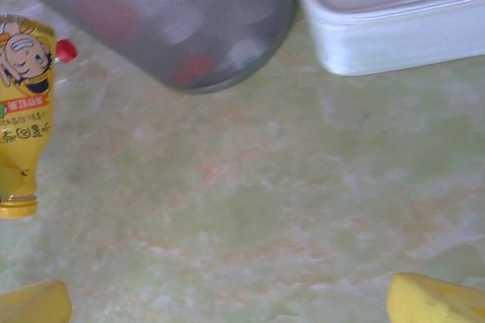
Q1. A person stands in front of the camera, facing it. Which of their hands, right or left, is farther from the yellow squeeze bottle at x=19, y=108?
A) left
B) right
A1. A

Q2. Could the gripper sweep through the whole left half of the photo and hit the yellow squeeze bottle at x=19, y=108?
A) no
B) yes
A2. B

